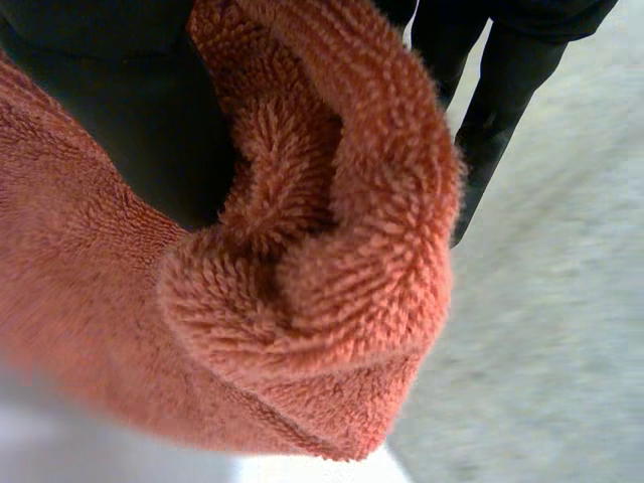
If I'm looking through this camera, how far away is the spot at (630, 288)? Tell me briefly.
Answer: Its depth is about 20.0 inches.
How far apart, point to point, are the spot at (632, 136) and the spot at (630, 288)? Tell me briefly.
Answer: Straight line: 8.6 inches.
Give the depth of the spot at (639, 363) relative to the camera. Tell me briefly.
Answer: It's roughly 19.0 inches from the lens.
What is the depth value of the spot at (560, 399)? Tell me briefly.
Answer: The depth is 19.8 inches.
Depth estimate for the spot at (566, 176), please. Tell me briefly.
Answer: Somewhere near 22.6 inches.
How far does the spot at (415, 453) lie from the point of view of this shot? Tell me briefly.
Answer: It's roughly 21.6 inches from the lens.
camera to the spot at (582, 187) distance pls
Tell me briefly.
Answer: Approximately 22.2 inches.
